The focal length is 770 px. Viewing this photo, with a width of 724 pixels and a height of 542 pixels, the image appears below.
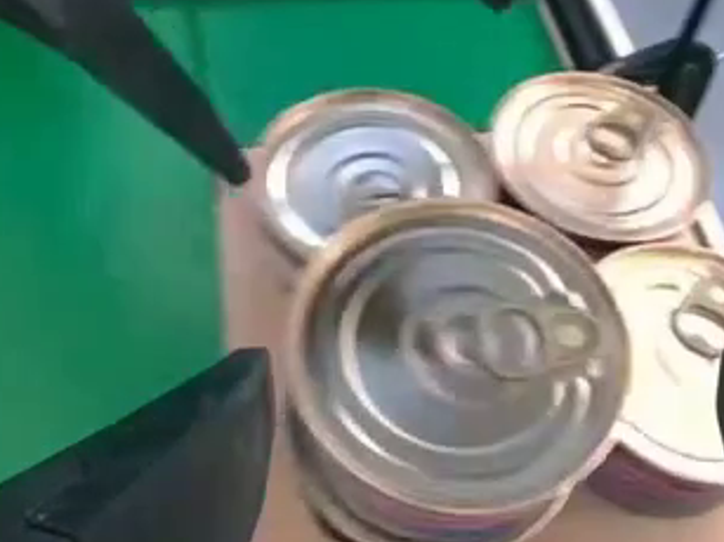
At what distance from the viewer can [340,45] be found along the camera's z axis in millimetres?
445

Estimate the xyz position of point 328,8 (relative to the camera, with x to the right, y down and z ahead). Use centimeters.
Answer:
(-1.9, -16.1, 46.4)

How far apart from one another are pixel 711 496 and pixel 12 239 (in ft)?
1.006

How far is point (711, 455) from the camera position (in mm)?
221

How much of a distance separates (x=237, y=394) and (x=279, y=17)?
0.403m

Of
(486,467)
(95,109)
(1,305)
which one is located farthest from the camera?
(95,109)

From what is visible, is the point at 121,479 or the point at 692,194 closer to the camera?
the point at 121,479

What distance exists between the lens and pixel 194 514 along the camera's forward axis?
0.081m

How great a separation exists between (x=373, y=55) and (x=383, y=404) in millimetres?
298

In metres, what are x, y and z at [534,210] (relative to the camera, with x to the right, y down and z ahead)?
(0.062, -0.022, 0.268)

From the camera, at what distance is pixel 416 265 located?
20.6cm

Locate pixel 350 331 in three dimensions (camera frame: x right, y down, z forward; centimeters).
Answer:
(-0.3, 1.5, 19.9)

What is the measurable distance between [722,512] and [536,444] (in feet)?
0.366

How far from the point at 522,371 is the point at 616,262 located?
8.2cm

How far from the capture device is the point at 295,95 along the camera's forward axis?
1.378 feet

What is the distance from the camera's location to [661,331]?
0.799ft

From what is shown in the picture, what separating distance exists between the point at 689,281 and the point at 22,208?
0.295 m

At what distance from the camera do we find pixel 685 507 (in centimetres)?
24.3

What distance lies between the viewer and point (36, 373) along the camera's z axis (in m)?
0.321

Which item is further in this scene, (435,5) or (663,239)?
(435,5)

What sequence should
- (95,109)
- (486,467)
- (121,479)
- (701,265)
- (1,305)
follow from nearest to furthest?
(121,479), (486,467), (701,265), (1,305), (95,109)

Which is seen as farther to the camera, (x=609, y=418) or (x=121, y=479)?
(x=609, y=418)

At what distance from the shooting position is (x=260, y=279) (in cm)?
29.8
